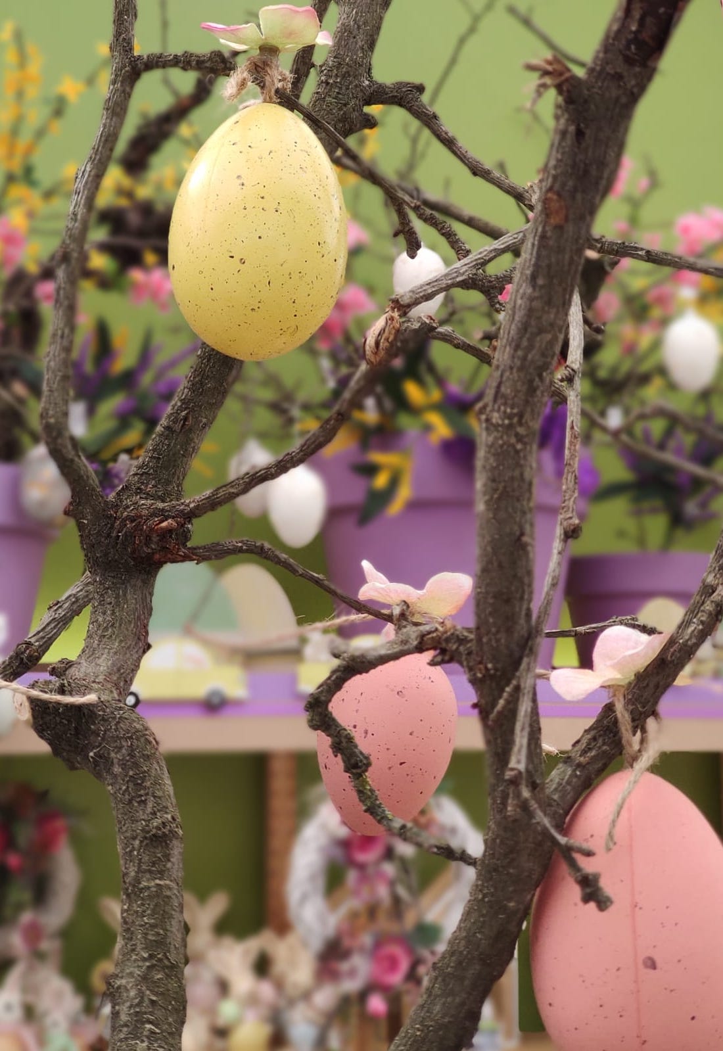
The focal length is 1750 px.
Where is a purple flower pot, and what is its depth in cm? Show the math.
Location: (424, 524)
Opposite edges: (329, 508), (564, 566)
Span in pixels = sqrt((564 - 329)^2 + (566 - 508)^2) = 242 px
True span: about 19.5 cm
Depth = focal length * true span / span in pixels = 1750 * 19.5 / 242 = 141.0 cm
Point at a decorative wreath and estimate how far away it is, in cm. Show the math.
Location: (327, 847)
Opposite edges: (287, 887), (482, 845)
Span in pixels = sqrt((482 - 287)^2 + (887 - 845)^2) = 199 px
True span: about 20.1 cm
Depth = focal length * true span / span in pixels = 1750 * 20.1 / 199 = 176.8 cm
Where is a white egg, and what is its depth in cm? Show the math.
Location: (298, 505)
Opposite edges: (293, 547), (302, 463)
Span in pixels = sqrt((302 - 293)^2 + (547 - 463)^2) = 84 px
True span: about 5.8 cm
Depth = focal length * true span / span in pixels = 1750 * 5.8 / 84 = 120.8 cm
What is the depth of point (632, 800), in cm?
80.0
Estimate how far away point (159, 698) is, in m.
1.473
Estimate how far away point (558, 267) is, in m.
0.721
